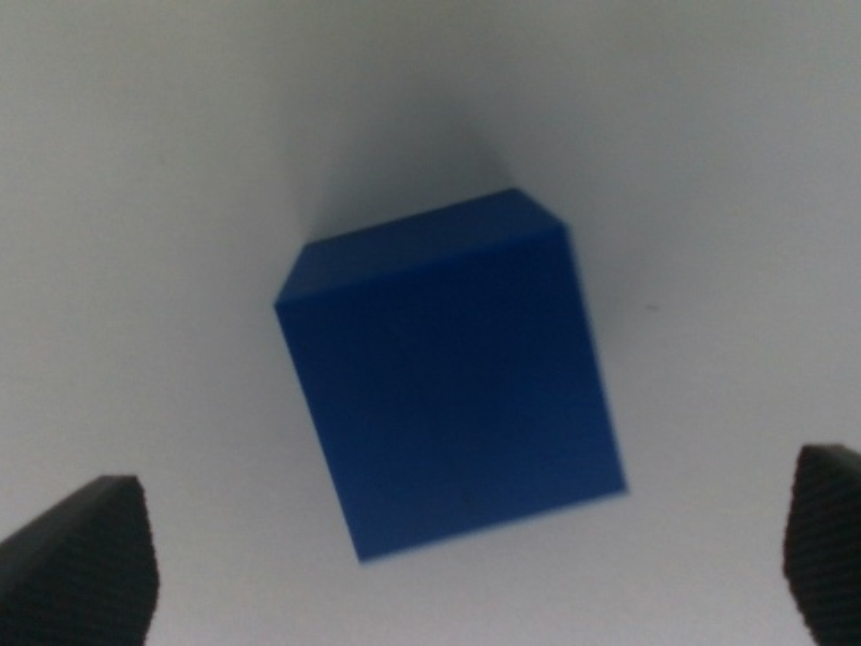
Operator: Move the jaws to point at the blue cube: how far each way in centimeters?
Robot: 0.2 centimeters left, then 0.9 centimeters up.
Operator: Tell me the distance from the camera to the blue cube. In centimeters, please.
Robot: Approximately 13.9 centimeters.
